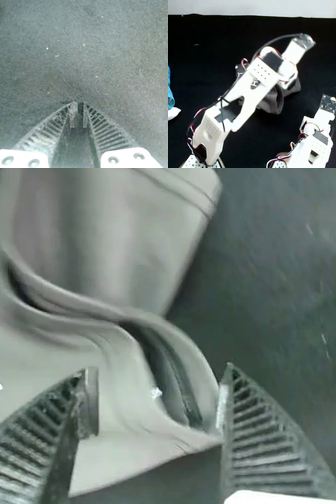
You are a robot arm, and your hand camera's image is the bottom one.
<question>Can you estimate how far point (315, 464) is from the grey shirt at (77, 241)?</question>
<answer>20.2 centimeters</answer>
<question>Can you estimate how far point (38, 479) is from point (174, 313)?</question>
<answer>18.6 centimeters</answer>
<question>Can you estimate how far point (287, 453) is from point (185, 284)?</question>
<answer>17.9 centimeters</answer>
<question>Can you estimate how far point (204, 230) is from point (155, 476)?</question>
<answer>14.7 centimeters</answer>
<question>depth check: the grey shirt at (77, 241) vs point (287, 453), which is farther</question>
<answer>the grey shirt at (77, 241)</answer>
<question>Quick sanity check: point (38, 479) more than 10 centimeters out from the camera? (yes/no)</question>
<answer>no</answer>
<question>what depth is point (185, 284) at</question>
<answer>25.0 centimeters</answer>
